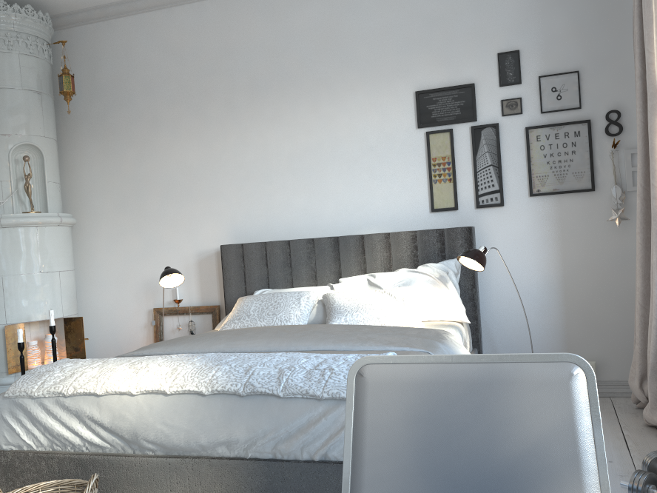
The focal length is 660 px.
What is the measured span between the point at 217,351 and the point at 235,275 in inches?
56.0

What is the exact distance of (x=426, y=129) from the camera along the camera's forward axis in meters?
4.12

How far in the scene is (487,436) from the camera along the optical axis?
1.08 m

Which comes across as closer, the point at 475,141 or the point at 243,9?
the point at 475,141

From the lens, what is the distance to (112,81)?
4.85m

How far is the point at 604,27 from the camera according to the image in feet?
12.4

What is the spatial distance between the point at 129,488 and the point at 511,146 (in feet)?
9.35

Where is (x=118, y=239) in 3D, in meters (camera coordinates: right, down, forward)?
(-1.55, -0.05, 4.87)

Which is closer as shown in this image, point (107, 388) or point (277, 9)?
point (107, 388)

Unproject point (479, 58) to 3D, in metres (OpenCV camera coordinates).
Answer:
(0.92, -1.14, 4.01)

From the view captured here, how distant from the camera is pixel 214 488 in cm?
218

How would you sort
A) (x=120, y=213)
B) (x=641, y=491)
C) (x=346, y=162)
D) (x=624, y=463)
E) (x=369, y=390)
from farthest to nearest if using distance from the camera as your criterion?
(x=120, y=213) > (x=346, y=162) > (x=624, y=463) > (x=641, y=491) > (x=369, y=390)

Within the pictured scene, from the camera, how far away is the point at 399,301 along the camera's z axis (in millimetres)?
3522

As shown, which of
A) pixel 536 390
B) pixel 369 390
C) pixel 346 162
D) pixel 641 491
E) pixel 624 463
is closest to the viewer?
pixel 536 390

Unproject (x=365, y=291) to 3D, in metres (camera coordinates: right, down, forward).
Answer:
(0.21, 0.25, 3.67)

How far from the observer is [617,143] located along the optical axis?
3.75m

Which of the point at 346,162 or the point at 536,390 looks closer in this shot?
the point at 536,390

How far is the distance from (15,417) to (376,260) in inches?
88.9

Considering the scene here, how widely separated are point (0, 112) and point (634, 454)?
420 cm

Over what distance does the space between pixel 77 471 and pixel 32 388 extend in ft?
1.15

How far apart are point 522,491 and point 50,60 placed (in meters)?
4.70

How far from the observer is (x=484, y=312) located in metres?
4.03

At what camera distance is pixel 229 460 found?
7.10ft
